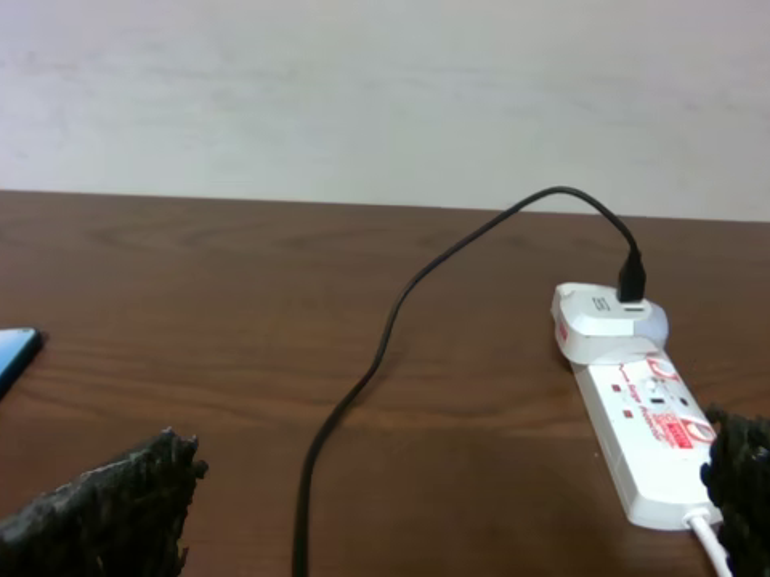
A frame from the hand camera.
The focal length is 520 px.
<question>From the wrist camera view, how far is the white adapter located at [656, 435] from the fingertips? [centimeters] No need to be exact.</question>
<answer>about 24 centimeters</answer>
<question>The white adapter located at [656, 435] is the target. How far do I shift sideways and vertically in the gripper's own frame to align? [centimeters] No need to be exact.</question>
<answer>12 centimeters right and 13 centimeters down</answer>
